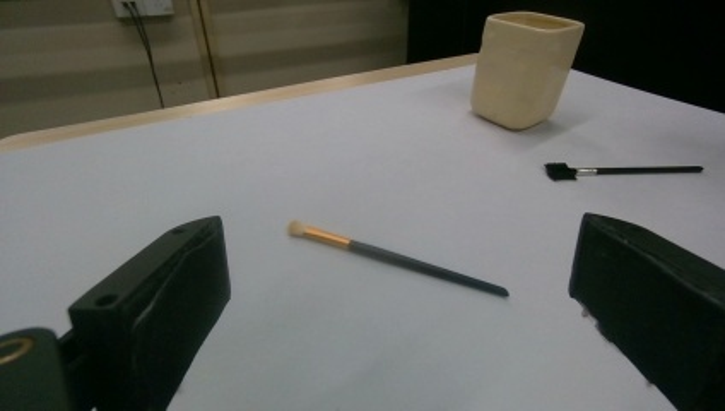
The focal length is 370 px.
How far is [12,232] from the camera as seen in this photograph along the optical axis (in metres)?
0.270

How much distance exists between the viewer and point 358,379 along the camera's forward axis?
0.626 feet

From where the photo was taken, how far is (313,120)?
43.3 centimetres

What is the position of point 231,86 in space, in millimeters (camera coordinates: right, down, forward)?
(-539, -490, 1517)

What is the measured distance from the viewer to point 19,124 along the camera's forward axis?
1.178 metres

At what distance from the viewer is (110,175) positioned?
0.330m

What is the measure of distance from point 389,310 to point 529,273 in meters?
0.104

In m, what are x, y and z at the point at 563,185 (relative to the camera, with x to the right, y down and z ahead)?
(0.185, -0.019, 0.341)

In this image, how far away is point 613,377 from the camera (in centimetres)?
19.6

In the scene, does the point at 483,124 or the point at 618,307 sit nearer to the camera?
the point at 618,307

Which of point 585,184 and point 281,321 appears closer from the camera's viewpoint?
point 281,321

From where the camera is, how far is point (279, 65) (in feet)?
5.161

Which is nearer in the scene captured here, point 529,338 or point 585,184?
point 529,338

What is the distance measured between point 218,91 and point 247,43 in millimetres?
223

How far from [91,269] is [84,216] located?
65 mm

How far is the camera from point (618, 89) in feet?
1.819

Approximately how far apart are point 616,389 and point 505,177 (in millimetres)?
201
